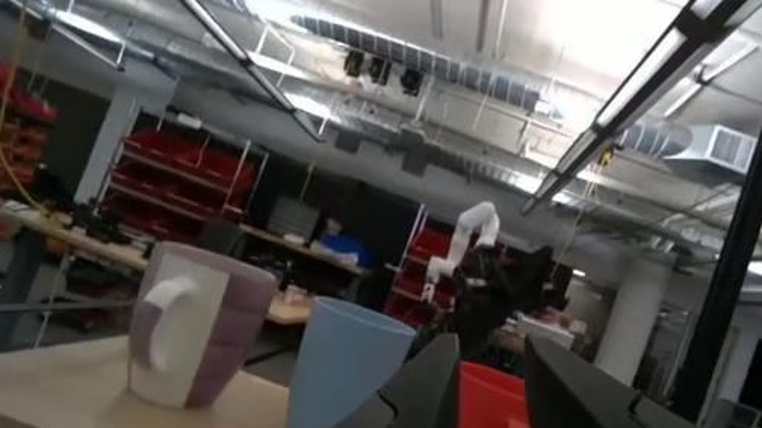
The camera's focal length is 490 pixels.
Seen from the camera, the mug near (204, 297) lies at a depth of 32.0 cm.
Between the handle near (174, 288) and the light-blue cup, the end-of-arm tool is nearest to the light-blue cup.
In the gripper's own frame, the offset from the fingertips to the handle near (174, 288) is 18.6 cm to the left, 5.5 cm down and 18.6 cm forward.
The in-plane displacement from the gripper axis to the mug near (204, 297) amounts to 17.5 cm to the left and 6.6 cm down.
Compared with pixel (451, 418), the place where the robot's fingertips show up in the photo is higher.
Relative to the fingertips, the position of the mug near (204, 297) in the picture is higher.
